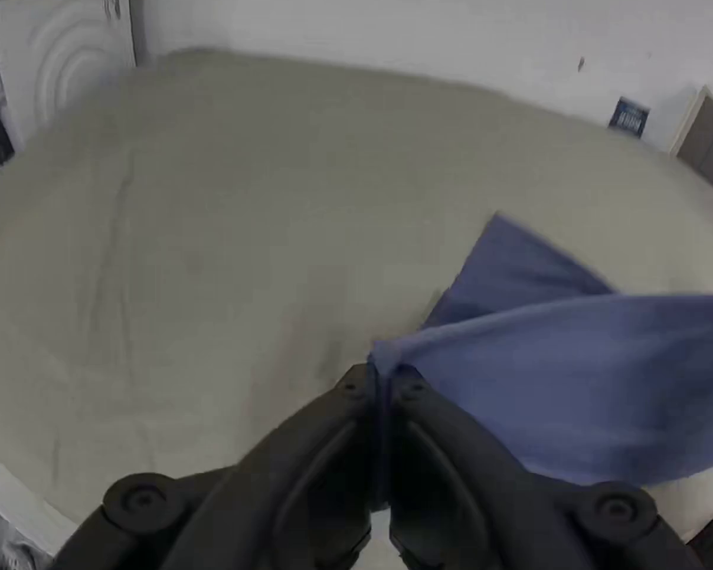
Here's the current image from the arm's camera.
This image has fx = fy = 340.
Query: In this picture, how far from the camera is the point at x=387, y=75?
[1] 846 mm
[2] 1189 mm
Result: [1] 846 mm
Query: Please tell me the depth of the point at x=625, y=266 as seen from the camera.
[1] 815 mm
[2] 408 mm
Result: [2] 408 mm
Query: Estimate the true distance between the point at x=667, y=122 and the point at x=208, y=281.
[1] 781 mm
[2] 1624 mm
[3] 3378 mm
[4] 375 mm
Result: [2] 1624 mm
